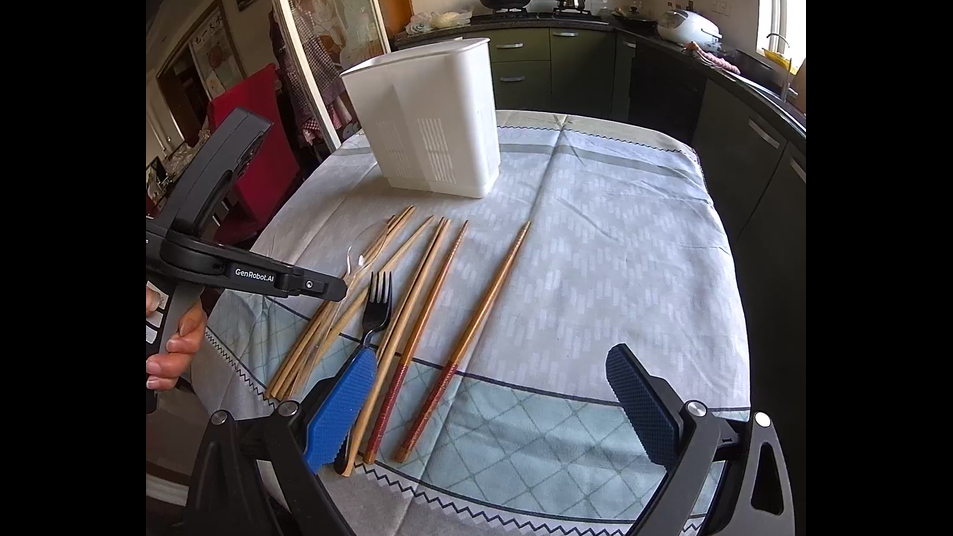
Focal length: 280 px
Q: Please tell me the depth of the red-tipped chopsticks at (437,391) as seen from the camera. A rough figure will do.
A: ~18 cm
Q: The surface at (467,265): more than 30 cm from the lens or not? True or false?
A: False
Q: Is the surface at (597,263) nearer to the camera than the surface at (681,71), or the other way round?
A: The surface at (597,263)
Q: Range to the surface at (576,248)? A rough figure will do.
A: ~24 cm
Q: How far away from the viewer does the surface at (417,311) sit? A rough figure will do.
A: ~22 cm
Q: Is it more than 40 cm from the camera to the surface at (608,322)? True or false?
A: False
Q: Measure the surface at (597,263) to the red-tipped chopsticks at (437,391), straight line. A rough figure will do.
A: ~16 cm
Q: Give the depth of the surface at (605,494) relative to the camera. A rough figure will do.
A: ~12 cm
